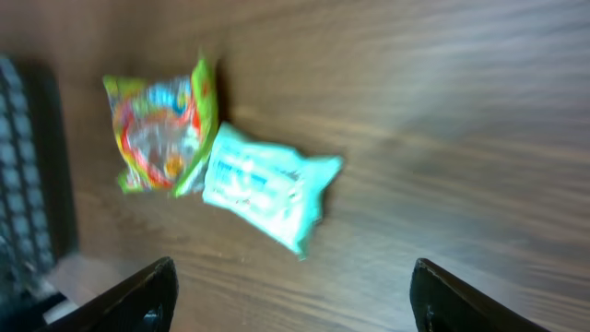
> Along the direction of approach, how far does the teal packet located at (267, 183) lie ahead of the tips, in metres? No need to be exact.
about 0.14 metres
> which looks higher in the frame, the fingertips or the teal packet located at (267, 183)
the teal packet located at (267, 183)
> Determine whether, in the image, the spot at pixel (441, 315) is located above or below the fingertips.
below
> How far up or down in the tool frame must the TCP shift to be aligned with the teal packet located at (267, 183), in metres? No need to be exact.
down 0.04 metres
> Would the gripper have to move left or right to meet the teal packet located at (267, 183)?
left
